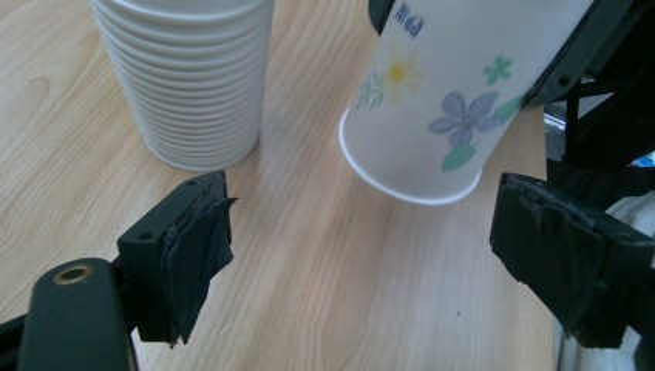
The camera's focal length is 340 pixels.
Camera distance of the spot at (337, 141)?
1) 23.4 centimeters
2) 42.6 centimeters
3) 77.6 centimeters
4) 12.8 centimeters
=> 1
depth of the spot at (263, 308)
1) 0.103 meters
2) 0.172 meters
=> 2
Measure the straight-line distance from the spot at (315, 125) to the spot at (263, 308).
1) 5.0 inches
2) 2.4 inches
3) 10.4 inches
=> 1
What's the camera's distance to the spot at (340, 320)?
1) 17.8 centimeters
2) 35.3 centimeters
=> 1
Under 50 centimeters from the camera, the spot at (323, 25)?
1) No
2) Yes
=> 2
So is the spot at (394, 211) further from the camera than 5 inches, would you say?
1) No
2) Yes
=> 2
